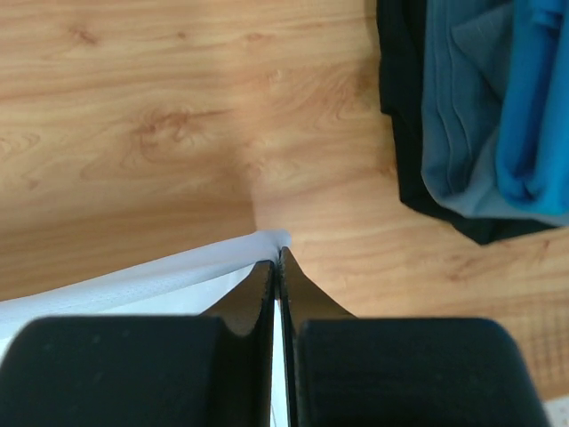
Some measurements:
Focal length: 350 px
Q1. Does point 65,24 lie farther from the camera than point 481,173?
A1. Yes

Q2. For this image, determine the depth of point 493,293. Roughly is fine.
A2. 256mm

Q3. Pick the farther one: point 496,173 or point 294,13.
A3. Point 294,13

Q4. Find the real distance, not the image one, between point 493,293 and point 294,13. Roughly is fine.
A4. 244mm

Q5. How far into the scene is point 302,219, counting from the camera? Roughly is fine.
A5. 231mm

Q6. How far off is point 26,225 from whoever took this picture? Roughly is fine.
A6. 209mm

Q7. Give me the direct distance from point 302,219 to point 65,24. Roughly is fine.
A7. 185mm

